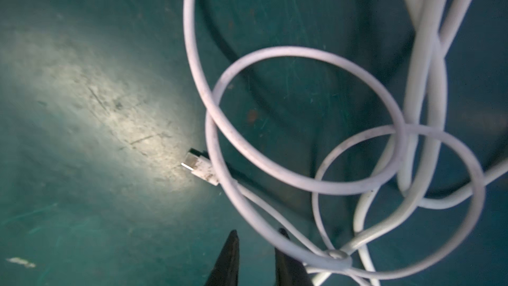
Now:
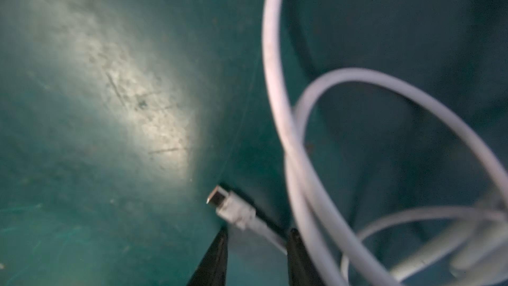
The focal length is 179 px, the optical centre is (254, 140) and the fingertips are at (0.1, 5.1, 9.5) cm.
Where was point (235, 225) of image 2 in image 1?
[208, 180]
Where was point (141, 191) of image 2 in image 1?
[131, 177]
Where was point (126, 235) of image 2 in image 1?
[127, 218]
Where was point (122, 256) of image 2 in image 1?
[128, 239]
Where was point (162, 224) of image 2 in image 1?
[154, 202]
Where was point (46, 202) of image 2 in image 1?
[60, 200]
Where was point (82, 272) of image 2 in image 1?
[98, 260]
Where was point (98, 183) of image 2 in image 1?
[97, 176]
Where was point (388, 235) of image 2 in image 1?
[349, 176]
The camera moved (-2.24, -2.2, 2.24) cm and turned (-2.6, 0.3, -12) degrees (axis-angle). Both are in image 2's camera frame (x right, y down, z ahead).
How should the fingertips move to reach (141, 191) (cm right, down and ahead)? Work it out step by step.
Match in image 1: (131, 177)
Lens distortion: small
Without the rotation = (131, 177) rotated by (2.6, -0.3, 12) degrees = (126, 142)
Disparity in y = 142 - 191 = -49 px
Pixels from centre = 142 - 140 = 2 px
Depth = (focal length * move down - pixels from centre * move ahead) / disparity = (179 * (-2.2) - 2 * 2.24) / (-49) = (-393.8 - 4.48) / (-49) = -398.28 / (-49) = 8.1 cm
Right of the camera = (x - centre x) * depth / focal length = (141 - 254) * 8.1 / 179 = -5.1 cm
Down from the camera = (y - centre y) * depth / focal length = (191 - 140) * 8.1 / 179 = 2.3 cm
From the fingertips = (right, down, depth) - fingertips = (-5.1, 2.3, 8.1) - (0.1, 5.1, 9.5) = (-5.2, -2.8, -1.4) cm
If I closed now, would that point be between the fingertips? no
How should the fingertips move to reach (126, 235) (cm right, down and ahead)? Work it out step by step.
Match in image 1: (127, 218)
Lens distortion: small
Without the rotation = (127, 218) rotated by (2.6, -0.3, 12) degrees = (115, 181)
Disparity in y = 181 - 235 = -54 px
Pixels from centre = 181 - 140 = 41 px
Depth = (focal length * move down - pixels from centre * move ahead) / disparity = (179 * (-2.2) - 41 * 2.24) / (-54) = (-393.8 - 91.84) / (-54) = -485.64 / (-54) = 9.0 cm
Right of the camera ≈ -6.4 cm
Down from the camera ≈ 4.5 cm
From the fingertips = (right, down, depth) - fingertips = (-6.4, 4.5, 9.0) - (0.1, 5.1, 9.5) = (-6.5, -0.6, -0.5) cm
If I closed now, would that point be between the fingertips? no
